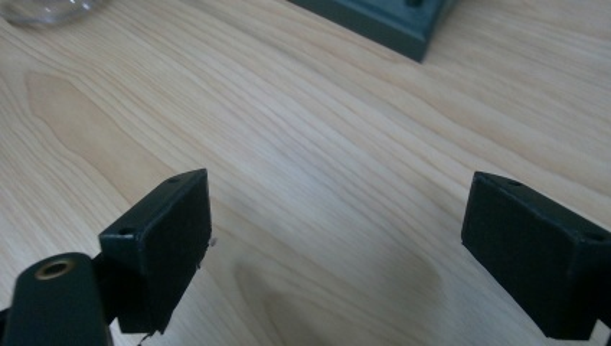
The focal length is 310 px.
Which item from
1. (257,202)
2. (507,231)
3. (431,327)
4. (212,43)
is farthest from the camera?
(212,43)

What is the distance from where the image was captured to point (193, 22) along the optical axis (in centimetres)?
18.5

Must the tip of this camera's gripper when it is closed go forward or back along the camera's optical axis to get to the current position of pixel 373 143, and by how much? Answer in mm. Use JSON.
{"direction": "forward", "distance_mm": 26}

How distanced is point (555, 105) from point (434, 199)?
0.275 ft

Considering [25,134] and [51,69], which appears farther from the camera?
[51,69]

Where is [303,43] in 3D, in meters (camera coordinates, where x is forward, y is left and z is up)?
(0.174, 0.001, 0.071)

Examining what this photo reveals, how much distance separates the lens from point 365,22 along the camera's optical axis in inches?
6.73

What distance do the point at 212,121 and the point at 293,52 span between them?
0.060 meters

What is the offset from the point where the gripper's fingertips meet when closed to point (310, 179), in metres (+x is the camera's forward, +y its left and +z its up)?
(0.018, 0.007, 0.004)

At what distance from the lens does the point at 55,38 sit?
18.0 cm

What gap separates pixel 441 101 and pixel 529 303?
0.103 metres

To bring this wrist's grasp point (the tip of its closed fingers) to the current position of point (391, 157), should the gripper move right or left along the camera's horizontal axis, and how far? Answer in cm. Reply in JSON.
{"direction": "right", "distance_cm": 2.8}

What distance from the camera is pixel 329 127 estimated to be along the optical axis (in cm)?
14.4

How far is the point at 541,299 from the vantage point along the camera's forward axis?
68 mm

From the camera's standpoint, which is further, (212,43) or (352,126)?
(212,43)

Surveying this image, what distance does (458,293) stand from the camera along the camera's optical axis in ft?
0.350

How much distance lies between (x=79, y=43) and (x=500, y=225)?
22.1 cm

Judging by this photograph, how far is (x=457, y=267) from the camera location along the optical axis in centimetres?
11.1

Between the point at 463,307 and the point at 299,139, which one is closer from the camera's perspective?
the point at 463,307

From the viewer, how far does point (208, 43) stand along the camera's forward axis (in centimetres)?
17.5

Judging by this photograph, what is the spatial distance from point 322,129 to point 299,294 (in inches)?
2.84

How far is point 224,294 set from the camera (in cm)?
10.8

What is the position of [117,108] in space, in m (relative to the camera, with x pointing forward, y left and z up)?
(0.152, 0.091, 0.031)

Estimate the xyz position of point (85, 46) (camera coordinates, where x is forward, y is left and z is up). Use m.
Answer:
(0.176, 0.124, 0.071)

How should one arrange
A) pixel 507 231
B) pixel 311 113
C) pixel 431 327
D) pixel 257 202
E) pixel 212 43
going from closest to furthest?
pixel 507 231
pixel 431 327
pixel 257 202
pixel 311 113
pixel 212 43

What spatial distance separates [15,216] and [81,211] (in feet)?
0.085

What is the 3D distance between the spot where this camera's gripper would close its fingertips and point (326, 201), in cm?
1.4
